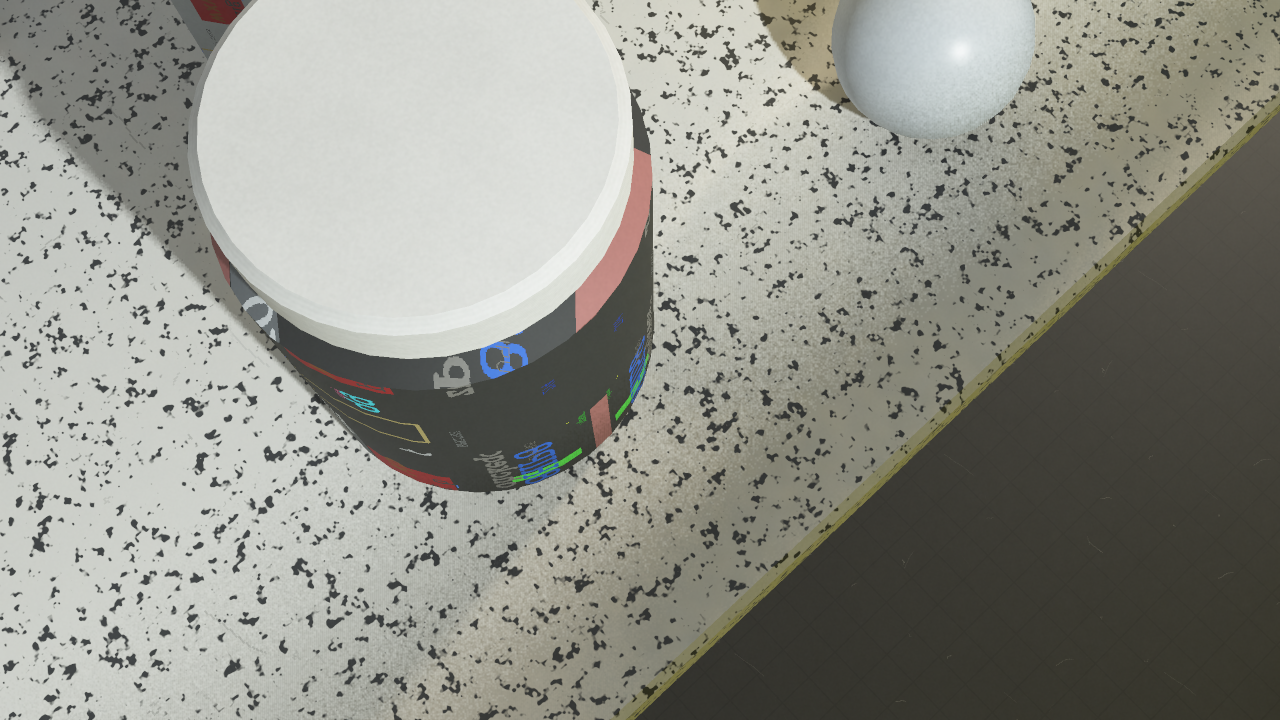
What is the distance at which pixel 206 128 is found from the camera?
0.204m

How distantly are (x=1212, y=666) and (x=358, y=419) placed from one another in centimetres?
80.8

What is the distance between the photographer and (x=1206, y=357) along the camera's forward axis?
3.175 feet

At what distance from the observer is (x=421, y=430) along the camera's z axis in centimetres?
23.7

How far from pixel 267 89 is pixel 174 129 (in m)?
0.123

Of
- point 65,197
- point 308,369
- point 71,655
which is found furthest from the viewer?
point 65,197

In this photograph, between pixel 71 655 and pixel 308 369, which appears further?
pixel 71 655

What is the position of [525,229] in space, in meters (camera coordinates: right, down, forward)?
(-0.016, -0.019, 0.198)

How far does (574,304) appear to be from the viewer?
0.213 meters

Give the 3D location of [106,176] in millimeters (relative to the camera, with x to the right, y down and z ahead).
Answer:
(-121, -42, 314)

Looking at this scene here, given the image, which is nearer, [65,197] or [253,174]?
[253,174]

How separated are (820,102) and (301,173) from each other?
150 mm

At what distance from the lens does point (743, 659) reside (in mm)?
910

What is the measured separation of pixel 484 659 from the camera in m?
0.281

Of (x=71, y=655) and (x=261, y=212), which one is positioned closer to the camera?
(x=261, y=212)

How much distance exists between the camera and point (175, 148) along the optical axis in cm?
31.5

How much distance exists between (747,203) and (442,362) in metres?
0.119

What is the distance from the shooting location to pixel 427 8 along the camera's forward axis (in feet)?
0.686

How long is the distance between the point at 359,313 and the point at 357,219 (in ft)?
0.047

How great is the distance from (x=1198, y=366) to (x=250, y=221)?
0.887 meters

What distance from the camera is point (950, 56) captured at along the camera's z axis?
10.93 inches

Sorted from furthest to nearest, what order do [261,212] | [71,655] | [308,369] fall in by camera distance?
[71,655], [308,369], [261,212]

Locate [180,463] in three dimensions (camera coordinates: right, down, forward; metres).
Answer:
(-0.097, 0.022, 0.294)
